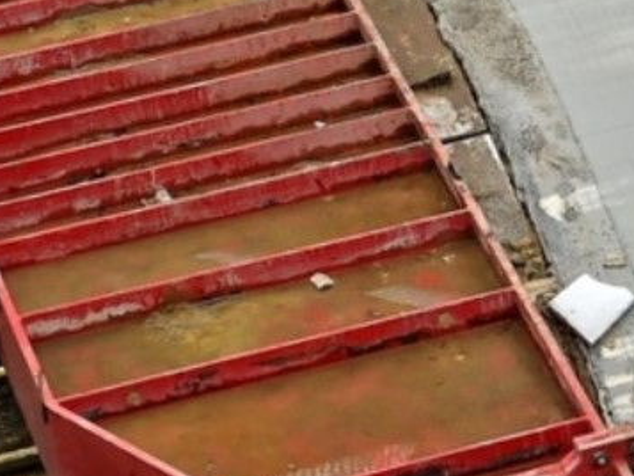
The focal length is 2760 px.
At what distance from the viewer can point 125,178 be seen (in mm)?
15249

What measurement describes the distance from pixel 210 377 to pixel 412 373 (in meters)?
1.03

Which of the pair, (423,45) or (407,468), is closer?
(407,468)

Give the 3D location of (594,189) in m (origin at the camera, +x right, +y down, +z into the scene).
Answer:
(1.58, -0.28, 15.73)

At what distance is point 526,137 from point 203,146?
1.90m

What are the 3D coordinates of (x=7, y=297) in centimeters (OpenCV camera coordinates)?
(-163, 31, 1457)

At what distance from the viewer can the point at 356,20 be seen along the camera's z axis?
16094 millimetres

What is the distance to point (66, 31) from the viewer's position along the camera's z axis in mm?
16264

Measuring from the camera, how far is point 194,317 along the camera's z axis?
48.0 feet

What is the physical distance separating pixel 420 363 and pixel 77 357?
71.1 inches

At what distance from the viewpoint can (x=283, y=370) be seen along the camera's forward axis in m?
14.2

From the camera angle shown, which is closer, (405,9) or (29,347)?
(29,347)

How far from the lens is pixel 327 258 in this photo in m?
14.8

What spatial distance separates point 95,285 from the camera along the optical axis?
14843mm

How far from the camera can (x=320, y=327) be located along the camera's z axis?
14484mm

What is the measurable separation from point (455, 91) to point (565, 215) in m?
1.18

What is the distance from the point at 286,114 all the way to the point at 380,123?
0.55 m

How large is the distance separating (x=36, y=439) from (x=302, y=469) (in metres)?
1.85

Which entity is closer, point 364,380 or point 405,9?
point 364,380

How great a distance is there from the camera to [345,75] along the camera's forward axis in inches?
628

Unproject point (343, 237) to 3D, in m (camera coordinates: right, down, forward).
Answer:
(0.14, 0.00, 14.98)
